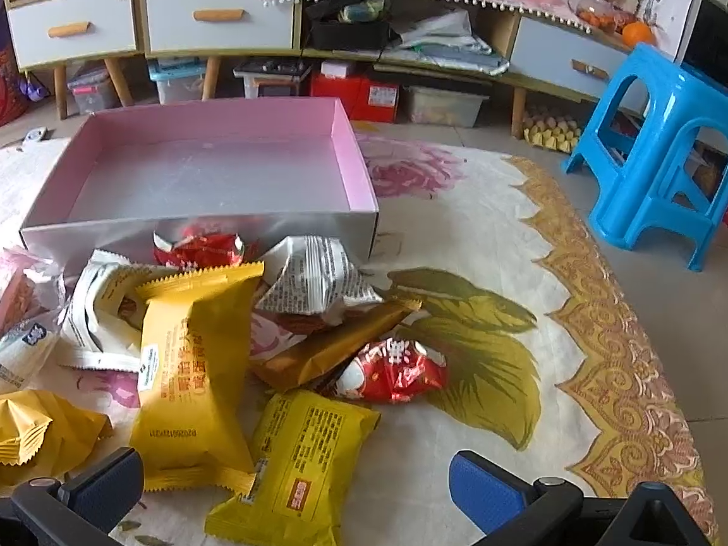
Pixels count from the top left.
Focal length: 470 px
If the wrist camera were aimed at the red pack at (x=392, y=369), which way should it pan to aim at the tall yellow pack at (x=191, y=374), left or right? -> left
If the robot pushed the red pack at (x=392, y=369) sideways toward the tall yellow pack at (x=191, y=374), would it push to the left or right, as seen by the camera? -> left
